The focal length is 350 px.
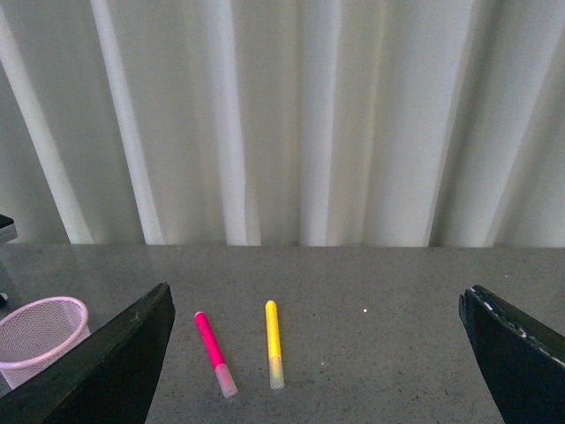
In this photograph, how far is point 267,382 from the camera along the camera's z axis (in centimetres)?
40.1

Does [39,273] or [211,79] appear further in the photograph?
[39,273]

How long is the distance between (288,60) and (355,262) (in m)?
0.341

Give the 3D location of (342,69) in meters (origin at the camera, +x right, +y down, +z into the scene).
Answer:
(0.085, -0.210, 0.501)

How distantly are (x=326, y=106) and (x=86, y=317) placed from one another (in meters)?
0.416

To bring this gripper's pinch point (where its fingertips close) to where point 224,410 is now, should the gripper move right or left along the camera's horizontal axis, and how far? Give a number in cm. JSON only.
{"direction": "left", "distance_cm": 7.0}

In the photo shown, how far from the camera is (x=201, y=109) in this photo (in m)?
0.570

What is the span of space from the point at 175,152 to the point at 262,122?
15.8cm

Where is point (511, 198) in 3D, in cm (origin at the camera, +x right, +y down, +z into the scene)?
(40.7, -3.2, 62.0)

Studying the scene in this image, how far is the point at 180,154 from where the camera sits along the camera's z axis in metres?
0.597

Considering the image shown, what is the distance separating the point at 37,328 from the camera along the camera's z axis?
14.73 inches

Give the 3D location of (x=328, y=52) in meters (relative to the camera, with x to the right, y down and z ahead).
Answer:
(0.065, -0.230, 0.492)

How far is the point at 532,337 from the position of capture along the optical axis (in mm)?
74

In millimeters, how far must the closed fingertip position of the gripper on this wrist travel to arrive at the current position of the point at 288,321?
402

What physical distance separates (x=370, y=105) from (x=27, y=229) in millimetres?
668

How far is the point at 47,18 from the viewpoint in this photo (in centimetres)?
49.3

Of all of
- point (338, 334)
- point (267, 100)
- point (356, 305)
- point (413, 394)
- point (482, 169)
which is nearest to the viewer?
point (413, 394)

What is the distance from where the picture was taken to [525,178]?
1.988 ft

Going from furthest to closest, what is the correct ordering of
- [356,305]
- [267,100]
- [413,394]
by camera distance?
[267,100] > [356,305] > [413,394]

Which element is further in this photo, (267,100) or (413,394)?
(267,100)

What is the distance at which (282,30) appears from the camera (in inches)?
19.88

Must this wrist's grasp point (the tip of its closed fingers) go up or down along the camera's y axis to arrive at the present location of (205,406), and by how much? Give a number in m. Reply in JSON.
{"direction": "down", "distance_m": 0.183}

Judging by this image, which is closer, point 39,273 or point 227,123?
point 227,123

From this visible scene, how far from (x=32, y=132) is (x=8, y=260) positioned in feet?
0.780

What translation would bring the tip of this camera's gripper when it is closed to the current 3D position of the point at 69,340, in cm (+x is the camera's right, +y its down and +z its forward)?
(-20.3, 9.1, 21.8)

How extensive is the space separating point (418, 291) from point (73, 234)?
61.6 cm

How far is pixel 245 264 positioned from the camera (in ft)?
1.959
